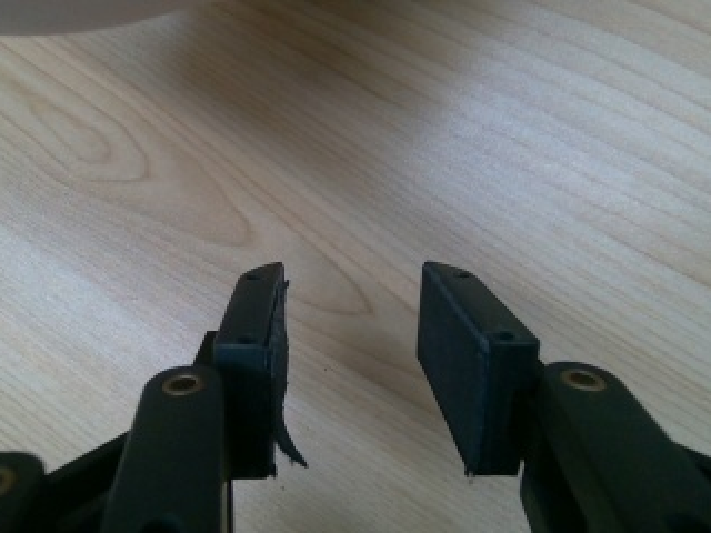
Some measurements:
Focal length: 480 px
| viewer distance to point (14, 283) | 13.3 cm |
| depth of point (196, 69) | 14.1 cm |
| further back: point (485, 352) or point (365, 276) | Point (365, 276) |
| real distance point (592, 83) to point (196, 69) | 11.6 cm |
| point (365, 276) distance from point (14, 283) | 10.3 cm |
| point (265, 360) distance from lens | 7.2 cm |
